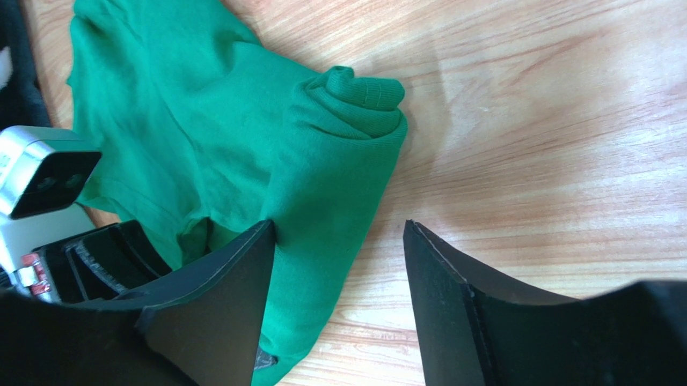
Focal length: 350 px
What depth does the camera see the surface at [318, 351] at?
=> 22 cm
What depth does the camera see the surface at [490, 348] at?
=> 6 cm
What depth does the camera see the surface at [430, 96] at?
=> 15 cm
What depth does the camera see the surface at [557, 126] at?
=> 13 cm
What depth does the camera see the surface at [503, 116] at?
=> 14 cm
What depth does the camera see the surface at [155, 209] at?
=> 28 cm
